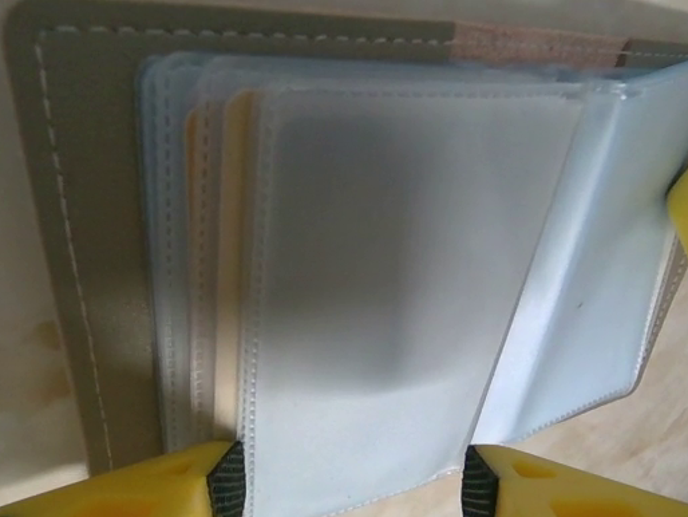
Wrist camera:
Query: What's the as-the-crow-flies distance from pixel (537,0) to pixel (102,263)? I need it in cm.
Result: 8.3 centimetres
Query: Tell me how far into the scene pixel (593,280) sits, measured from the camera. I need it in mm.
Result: 123 millimetres
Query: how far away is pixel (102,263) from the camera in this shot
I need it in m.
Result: 0.077 metres
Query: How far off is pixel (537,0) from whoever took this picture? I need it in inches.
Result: 3.6 inches
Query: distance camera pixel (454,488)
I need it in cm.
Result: 16.1 centimetres
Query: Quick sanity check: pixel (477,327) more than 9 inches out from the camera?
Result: No
